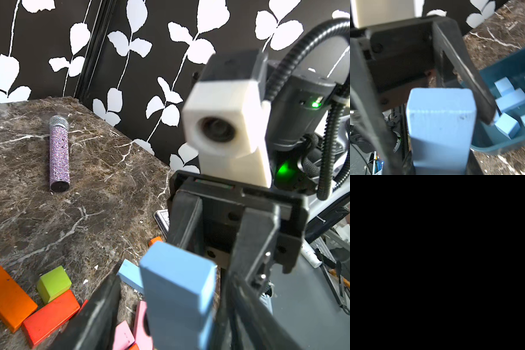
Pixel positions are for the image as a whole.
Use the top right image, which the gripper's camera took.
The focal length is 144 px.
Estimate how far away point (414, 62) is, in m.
0.133
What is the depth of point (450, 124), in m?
0.062
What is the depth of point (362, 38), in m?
0.103
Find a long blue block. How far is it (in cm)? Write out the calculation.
Position in the image: (441, 133)
Endpoints: (410, 138), (471, 138)
Size in pixels = 471 - 410 = 61 px
Physical size: about 2.8 cm
Depth = focal length * physical size / size in pixels = 144 * 2.8 / 61 = 6.6 cm
